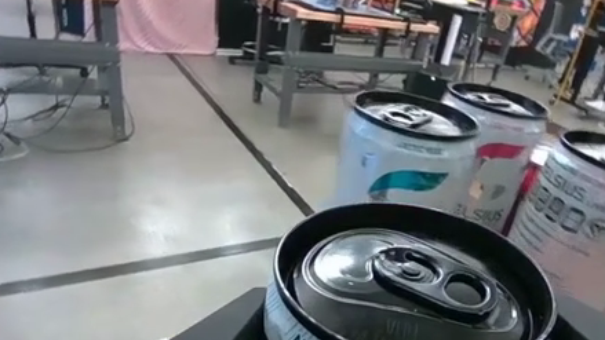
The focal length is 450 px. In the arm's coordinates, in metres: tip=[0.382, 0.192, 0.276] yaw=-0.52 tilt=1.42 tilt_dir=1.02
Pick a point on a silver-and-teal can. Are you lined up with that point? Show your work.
Silver-and-teal can: pixel (408, 337)
Going straight down, the gripper lands at: (376, 308)
Gap right in the image: about 0.000 m
Gap up in the image: about -0.028 m
Image right, in the arm's axes = (cos(yaw), sin(yaw)) = (cos(-0.52), sin(-0.52)) = (0.868, -0.497)
Image up, in the arm's axes = (-sin(yaw), cos(yaw)) = (0.497, 0.868)
Move = gap right * image right + gap up * image up = 0.000 * (0.868, -0.497) + (-0.028) * (0.497, 0.868) = (-0.014, -0.024) m
Goal = tip + move = (0.382, 0.192) + (-0.014, -0.024) = (0.368, 0.168) m
Distance to move = sqrt((-0.014)^2 + (-0.024)^2) = 0.028 m
Lined up (within 0.02 m)? 0.028 >= 0.02, so no
